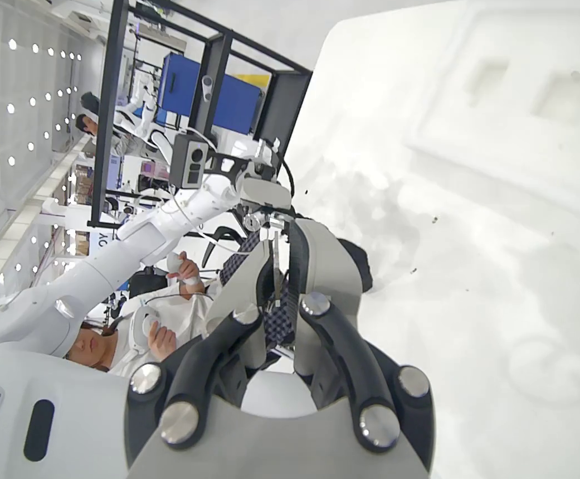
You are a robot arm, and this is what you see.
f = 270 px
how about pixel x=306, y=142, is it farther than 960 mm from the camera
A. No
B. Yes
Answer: A
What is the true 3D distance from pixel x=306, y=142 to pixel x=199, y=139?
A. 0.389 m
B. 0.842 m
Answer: A
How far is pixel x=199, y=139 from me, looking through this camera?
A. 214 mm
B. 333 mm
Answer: B
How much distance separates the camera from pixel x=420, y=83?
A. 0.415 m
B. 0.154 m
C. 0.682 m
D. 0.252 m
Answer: A
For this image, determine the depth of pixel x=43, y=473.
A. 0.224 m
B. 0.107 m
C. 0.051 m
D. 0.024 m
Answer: A
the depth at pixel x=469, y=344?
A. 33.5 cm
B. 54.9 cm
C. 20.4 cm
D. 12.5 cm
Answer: A
